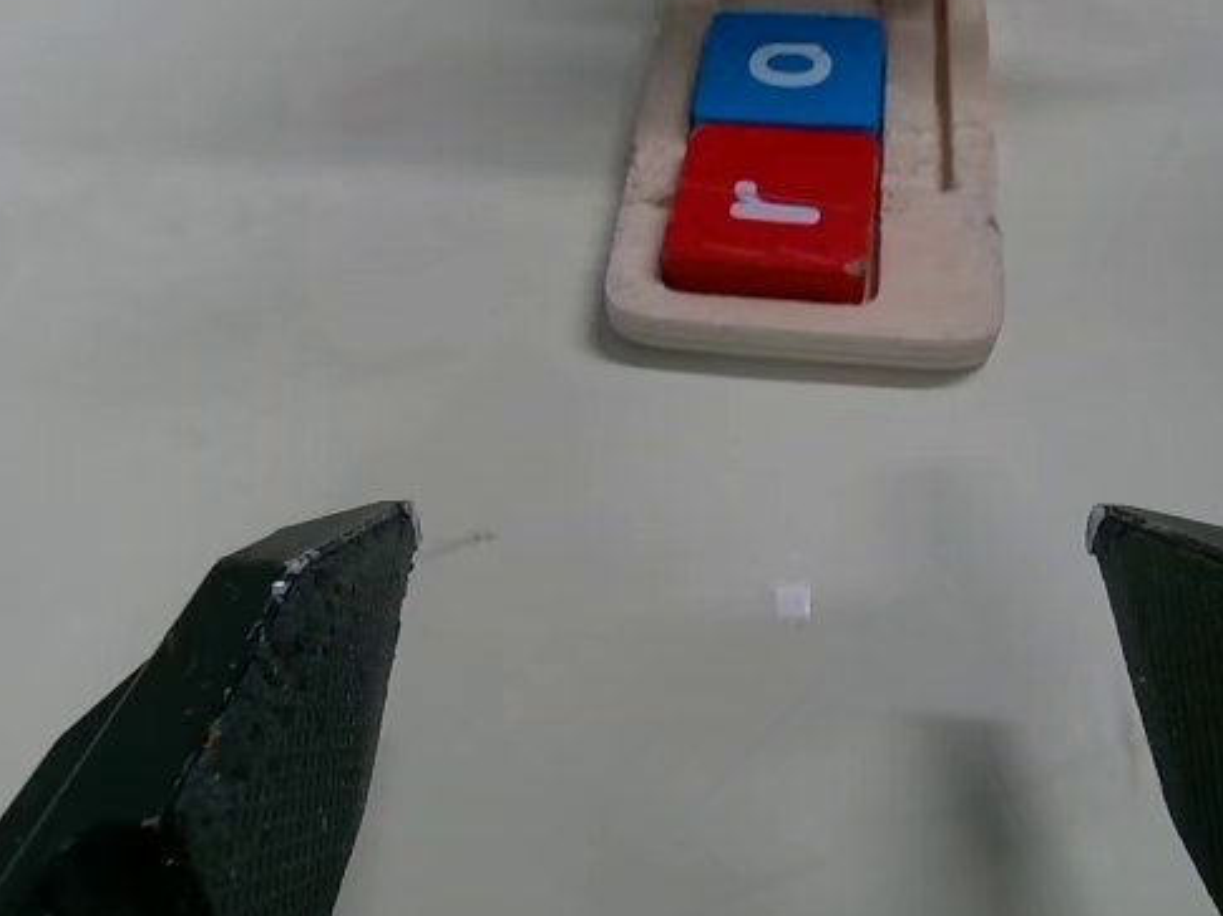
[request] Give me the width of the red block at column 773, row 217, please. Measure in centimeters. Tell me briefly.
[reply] Best guess: 3.1 centimetres.
